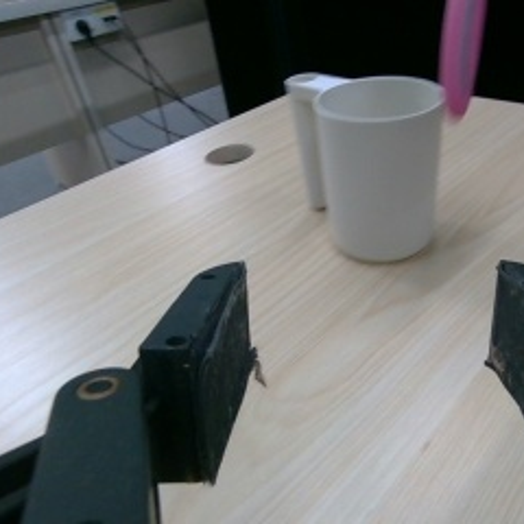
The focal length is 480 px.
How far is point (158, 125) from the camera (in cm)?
162.5
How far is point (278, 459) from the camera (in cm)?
20.1
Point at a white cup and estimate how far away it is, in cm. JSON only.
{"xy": [394, 177], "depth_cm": 26.3}
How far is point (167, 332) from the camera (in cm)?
7.4
